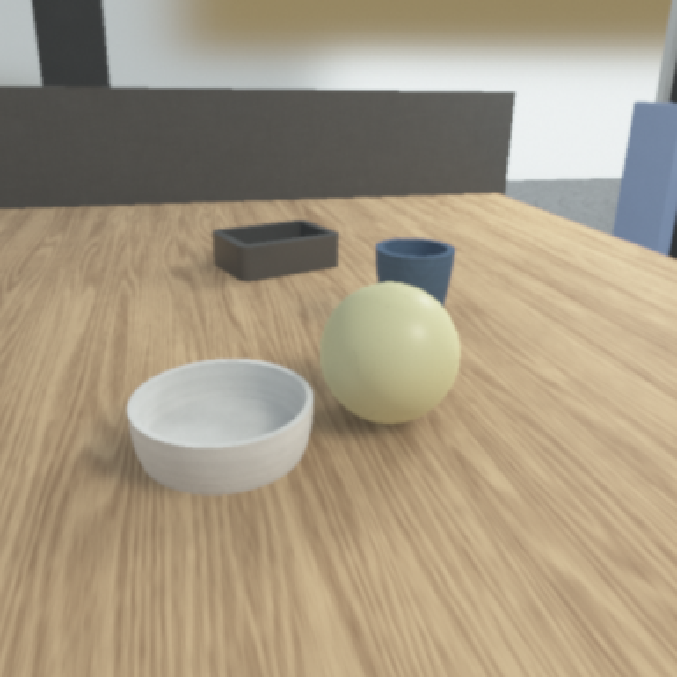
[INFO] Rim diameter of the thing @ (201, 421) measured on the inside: 7.4 centimetres
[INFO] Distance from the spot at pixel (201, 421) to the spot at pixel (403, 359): 10.0 centimetres
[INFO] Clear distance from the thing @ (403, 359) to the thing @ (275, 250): 19.4 centimetres
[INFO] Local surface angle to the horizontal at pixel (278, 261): 90 degrees
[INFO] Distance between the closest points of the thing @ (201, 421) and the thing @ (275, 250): 19.8 centimetres
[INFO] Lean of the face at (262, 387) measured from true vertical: 8 degrees
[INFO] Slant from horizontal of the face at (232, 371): 87 degrees
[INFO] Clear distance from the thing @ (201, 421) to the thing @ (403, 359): 0.9 centimetres
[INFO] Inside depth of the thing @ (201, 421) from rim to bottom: 1.9 centimetres
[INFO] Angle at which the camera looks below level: 23 degrees
